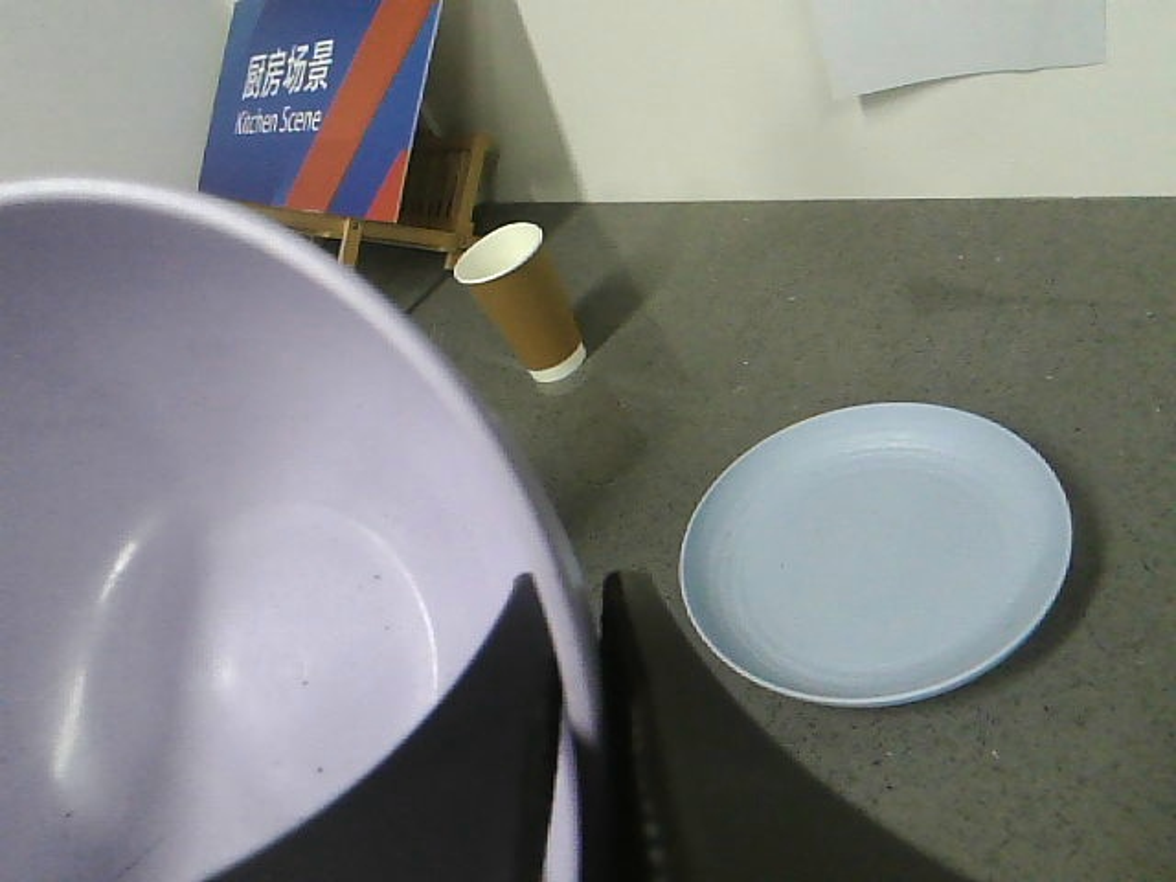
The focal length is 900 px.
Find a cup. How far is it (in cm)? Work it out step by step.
Position in the image: (508, 271)
Edge pixels: (486, 237), (581, 360)
Span in pixels = √((581 − 486)² + (360 − 237)²) = 155 px
Actual span ≈ 14.6 cm
Depth = focal length × actual span / span in pixels = 900 × 14.6 / 155 = 84.8 cm
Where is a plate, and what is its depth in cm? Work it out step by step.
Position in the image: (879, 550)
Edge pixels: (682, 554), (1068, 554)
Span in pixels = 1068 − 682 = 386 px
Actual span ≈ 21.9 cm
Depth = focal length × actual span / span in pixels = 900 × 21.9 / 386 = 51.1 cm
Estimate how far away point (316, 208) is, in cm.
105.3
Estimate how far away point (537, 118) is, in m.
1.087
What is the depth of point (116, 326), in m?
0.143
